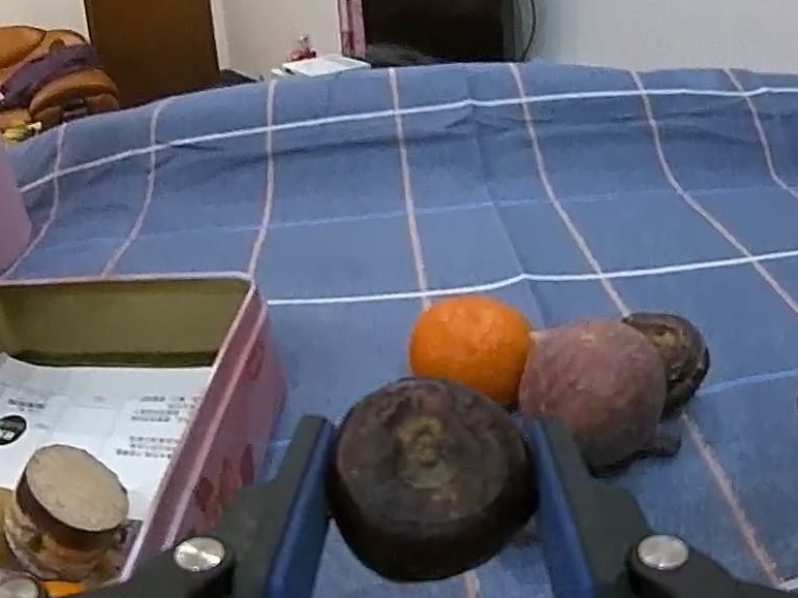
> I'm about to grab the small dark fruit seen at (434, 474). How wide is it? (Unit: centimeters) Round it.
4
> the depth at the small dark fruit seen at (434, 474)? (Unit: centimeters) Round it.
10
